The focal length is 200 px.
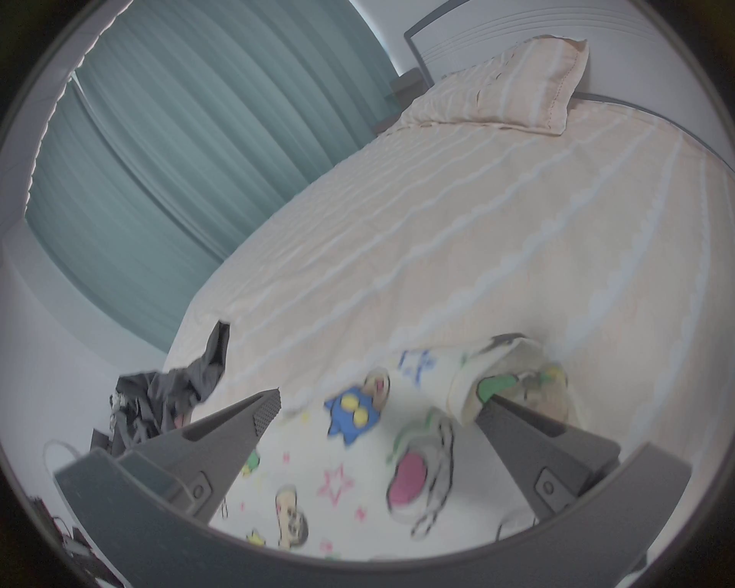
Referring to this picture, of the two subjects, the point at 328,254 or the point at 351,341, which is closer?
the point at 351,341

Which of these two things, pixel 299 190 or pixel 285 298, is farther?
pixel 299 190

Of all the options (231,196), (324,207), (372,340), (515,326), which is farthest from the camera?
(231,196)

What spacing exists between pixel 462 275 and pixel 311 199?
0.672 m

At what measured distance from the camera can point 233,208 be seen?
3.742 ft

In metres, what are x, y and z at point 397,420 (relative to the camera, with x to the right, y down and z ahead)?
(0.019, 0.076, 0.107)

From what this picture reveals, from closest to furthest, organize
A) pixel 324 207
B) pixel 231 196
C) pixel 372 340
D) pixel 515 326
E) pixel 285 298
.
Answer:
pixel 515 326 → pixel 372 340 → pixel 285 298 → pixel 324 207 → pixel 231 196

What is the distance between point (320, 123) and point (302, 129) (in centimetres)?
11.9

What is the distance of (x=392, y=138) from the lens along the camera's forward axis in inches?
25.56

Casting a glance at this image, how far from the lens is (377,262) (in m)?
0.240

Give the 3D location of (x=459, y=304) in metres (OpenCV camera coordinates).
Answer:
(0.076, 0.008, 0.153)

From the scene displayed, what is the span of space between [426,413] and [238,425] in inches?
3.79

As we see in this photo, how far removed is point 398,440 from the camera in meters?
0.098

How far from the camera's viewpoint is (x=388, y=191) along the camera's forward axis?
1.149ft

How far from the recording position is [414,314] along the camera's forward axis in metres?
0.170

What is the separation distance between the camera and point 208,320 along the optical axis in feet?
1.707

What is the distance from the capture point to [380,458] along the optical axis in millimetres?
95

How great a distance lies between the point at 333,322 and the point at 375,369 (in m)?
0.082

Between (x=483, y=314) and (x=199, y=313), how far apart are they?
97.6cm

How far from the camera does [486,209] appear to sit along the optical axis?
0.195 metres

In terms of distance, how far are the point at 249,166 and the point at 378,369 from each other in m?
1.443

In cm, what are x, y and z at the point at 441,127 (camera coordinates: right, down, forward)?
(21.9, -48.5, 44.9)

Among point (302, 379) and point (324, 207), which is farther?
point (324, 207)
